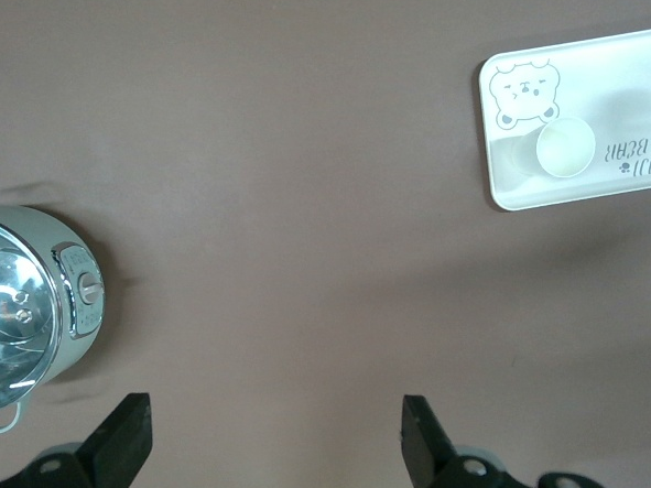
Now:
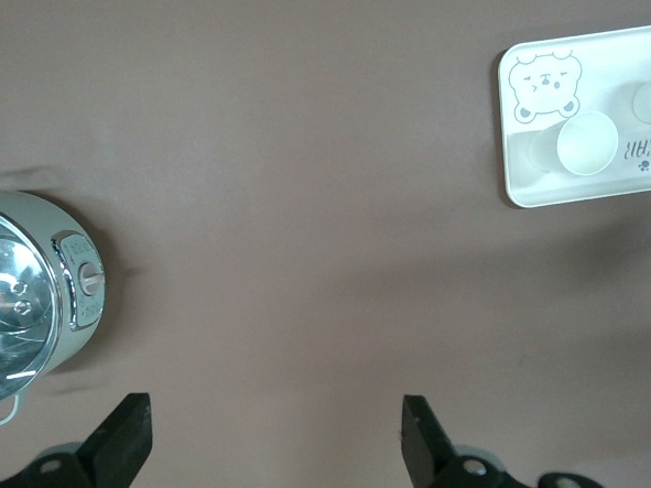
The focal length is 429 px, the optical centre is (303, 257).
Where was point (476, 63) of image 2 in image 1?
[457, 73]
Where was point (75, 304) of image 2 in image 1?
[75, 313]
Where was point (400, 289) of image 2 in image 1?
[391, 292]
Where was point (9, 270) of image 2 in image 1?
[11, 280]
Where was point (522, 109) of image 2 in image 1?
[504, 116]
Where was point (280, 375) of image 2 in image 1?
[276, 380]
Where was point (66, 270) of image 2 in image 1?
[66, 280]
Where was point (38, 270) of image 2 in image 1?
[39, 282]
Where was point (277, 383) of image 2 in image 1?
[273, 388]
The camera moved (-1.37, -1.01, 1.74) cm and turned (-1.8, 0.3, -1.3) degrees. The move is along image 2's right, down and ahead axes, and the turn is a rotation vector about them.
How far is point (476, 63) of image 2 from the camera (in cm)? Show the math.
Match in image 1: (457, 73)
Lens distortion: small
Without the rotation = (457, 73) rotated by (1.8, -0.3, 1.3) degrees = (461, 61)
Shift in x = 461 - 476 = -15 px
Pixels from centre = 461 - 303 = 158 px
Depth = (focal length * move right - pixels from centre * move ahead) / shift = (429 * (-1.37) - 158 * 1.74) / (-15) = (-587.73 - 274.92) / (-15) = -862.65 / (-15) = 57.5 cm
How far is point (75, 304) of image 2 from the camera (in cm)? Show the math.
Match in image 1: (75, 313)
Lens distortion: small
Without the rotation = (75, 313) rotated by (1.8, -0.3, 1.3) degrees = (72, 294)
Shift in y = 294 - 304 = -10 px
Pixels from centre = 294 - 257 = 37 px
Depth = (focal length * move down - pixels from centre * move ahead) / shift = (429 * (-1.01) - 37 * 1.74) / (-10) = (-433.29 - 64.38) / (-10) = -497.67 / (-10) = 49.8 cm
